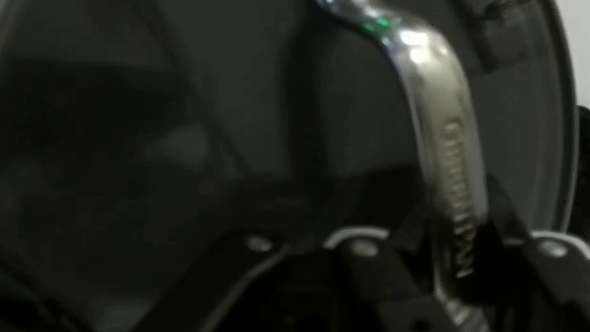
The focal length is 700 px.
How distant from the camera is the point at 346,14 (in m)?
0.16

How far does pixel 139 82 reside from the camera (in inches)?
6.48

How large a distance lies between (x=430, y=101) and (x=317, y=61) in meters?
0.04

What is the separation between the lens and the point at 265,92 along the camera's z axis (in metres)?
0.18

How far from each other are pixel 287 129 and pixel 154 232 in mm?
42

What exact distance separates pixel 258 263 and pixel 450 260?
0.03 meters

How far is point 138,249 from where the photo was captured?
168 mm

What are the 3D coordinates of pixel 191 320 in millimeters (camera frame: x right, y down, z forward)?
(-15, 23, 105)

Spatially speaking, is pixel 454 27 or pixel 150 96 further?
pixel 454 27

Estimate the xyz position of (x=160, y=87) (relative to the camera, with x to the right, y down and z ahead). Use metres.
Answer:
(-0.032, -0.019, 0.167)

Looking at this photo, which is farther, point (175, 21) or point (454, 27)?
point (454, 27)

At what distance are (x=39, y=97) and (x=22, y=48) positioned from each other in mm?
11

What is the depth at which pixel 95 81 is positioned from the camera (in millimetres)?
161

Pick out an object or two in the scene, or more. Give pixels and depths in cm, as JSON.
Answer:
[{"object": "lid", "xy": [139, 85], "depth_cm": 16.5}]

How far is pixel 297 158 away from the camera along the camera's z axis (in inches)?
7.13

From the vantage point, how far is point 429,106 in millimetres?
142

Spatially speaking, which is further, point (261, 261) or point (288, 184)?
point (288, 184)

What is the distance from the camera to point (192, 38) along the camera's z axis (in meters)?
0.17
